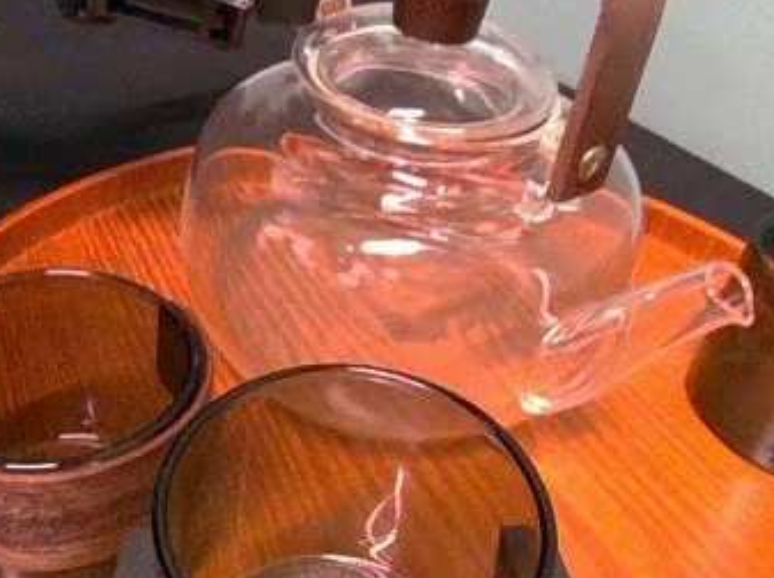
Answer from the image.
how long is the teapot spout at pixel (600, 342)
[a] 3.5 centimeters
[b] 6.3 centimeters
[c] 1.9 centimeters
[b]
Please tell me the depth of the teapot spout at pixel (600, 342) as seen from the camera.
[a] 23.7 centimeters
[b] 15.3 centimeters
[a]
